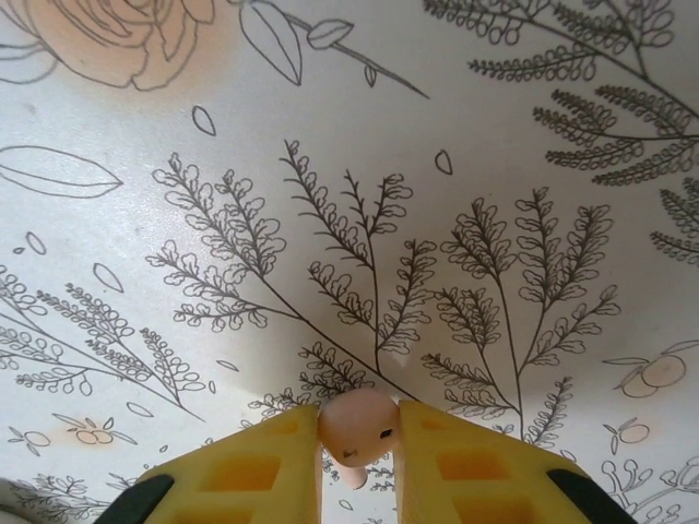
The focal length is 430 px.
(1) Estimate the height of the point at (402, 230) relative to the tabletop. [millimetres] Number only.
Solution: 0
